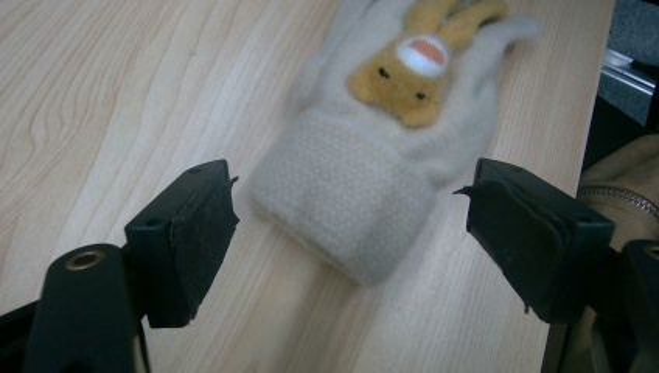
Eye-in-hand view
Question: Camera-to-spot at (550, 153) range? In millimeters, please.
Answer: 192 mm

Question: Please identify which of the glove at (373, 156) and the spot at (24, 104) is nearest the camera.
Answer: the glove at (373, 156)

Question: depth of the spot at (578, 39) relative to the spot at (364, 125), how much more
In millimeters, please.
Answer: 73 mm

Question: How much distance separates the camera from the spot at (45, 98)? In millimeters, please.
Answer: 181 mm

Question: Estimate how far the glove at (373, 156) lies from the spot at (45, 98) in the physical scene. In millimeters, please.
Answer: 180 mm

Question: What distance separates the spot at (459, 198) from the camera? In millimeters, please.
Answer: 179 mm

